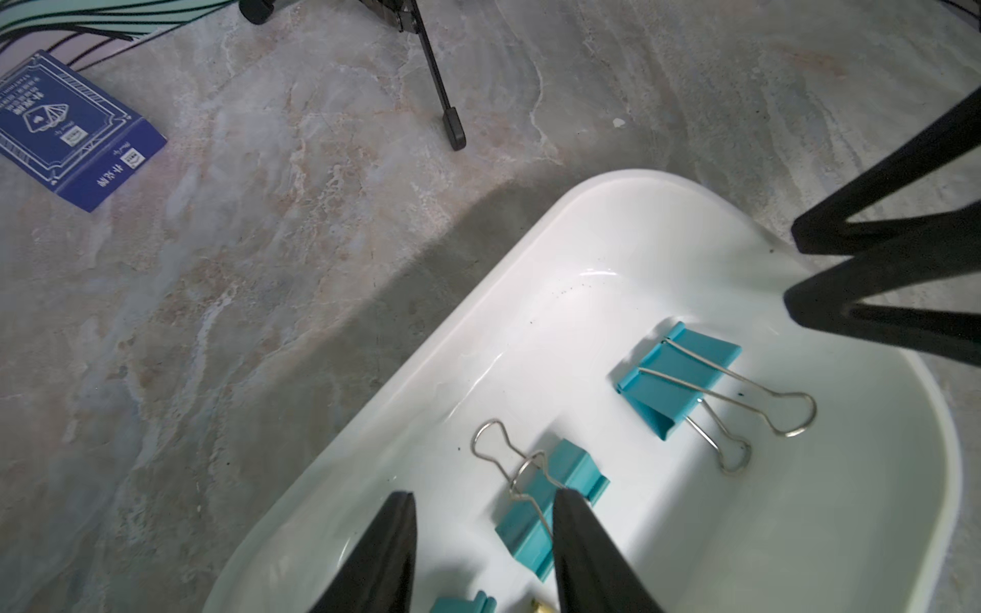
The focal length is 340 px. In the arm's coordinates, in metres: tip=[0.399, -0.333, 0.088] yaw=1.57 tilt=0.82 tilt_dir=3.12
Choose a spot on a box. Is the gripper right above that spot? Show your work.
Box: at (79, 141)
Spot straight below the gripper: (481, 483)
Error right in the image ≈ -0.228 m
Error up in the image ≈ 0.170 m
Image right, in the arm's axes = (cos(yaw), sin(yaw)) = (cos(1.57), sin(1.57)) = (0.001, 1.000)
Image up, in the arm's axes = (-sin(yaw), cos(yaw)) = (-1.000, 0.001)
Move = error right * image right + error up * image up = -0.228 * (0.001, 1.000) + 0.170 * (-1.000, 0.001) = (-0.170, -0.228) m
New position = tip + move = (0.399, -0.333) + (-0.170, -0.228) = (0.229, -0.561) m
Distance to move = sqrt((-0.170)^2 + (-0.228)^2) = 0.284 m
Lined up (within 0.02 m)? 0.284 >= 0.02, so no
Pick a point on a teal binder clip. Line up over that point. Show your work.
Teal binder clip: at (567, 469)
Spot straight below the gripper: (481, 483)
Error right in the image ≈ 0.039 m
Error up in the image ≈ 0.005 m
Image right, in the arm's axes = (cos(yaw), sin(yaw)) = (cos(1.57), sin(1.57)) = (0.001, 1.000)
Image up, in the arm's axes = (-sin(yaw), cos(yaw)) = (-1.000, 0.001)
Move = error right * image right + error up * image up = 0.039 * (0.001, 1.000) + 0.005 * (-1.000, 0.001) = (-0.005, 0.039) m
New position = tip + move = (0.399, -0.333) + (-0.005, 0.039) = (0.394, -0.294) m
Distance to move = sqrt((-0.005)^2 + 0.039^2) = 0.039 m
Already lined up (within 0.02 m)? 0.039 >= 0.02, so no
